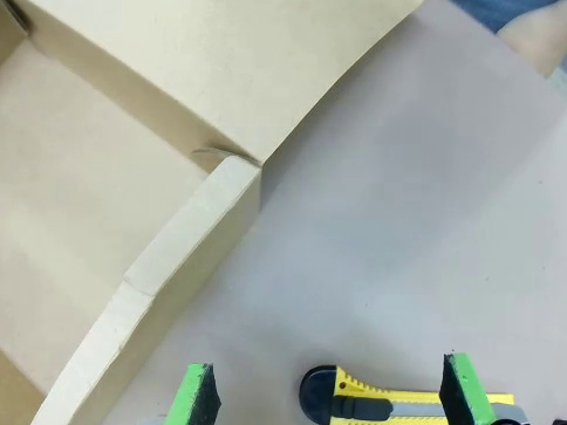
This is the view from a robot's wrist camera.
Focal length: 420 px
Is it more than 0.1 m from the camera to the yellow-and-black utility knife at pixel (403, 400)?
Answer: yes
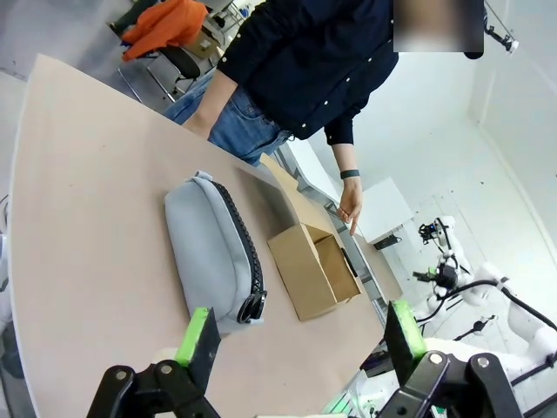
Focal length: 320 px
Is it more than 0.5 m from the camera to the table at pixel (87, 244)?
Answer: no
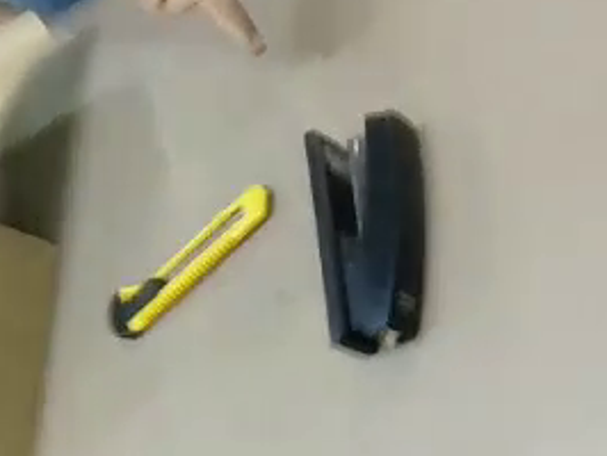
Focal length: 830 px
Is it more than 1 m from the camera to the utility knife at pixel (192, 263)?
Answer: no
